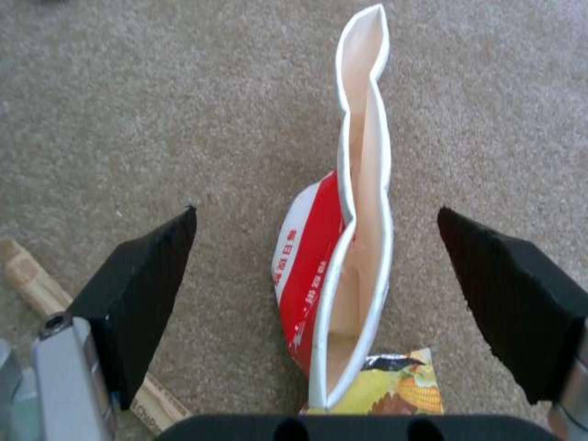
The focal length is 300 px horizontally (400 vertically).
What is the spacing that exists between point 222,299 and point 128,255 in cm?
11.4

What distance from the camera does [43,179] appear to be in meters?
0.218

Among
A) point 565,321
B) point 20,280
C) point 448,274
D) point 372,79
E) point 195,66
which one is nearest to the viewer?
point 565,321

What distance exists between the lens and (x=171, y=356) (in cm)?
18.2

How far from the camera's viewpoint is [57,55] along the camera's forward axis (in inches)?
10.47

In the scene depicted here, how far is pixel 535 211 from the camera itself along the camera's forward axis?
0.252 meters

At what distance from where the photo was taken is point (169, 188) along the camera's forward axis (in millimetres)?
227

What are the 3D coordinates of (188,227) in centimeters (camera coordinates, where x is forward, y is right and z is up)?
(11.7, -4.2, -0.2)

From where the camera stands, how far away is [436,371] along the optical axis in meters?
0.194

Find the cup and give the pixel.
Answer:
[342, 245]

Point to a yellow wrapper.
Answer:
(398, 385)

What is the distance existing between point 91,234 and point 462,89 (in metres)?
0.347

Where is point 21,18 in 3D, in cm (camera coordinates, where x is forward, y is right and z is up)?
(27.8, -25.9, 14.4)

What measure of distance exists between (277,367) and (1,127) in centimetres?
25.7

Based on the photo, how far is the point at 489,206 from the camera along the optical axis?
0.819ft

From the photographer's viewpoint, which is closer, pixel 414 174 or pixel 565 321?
pixel 565 321

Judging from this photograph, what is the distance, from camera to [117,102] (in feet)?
0.830

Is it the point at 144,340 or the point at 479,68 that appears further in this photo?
the point at 479,68

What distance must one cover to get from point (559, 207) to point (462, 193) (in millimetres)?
88
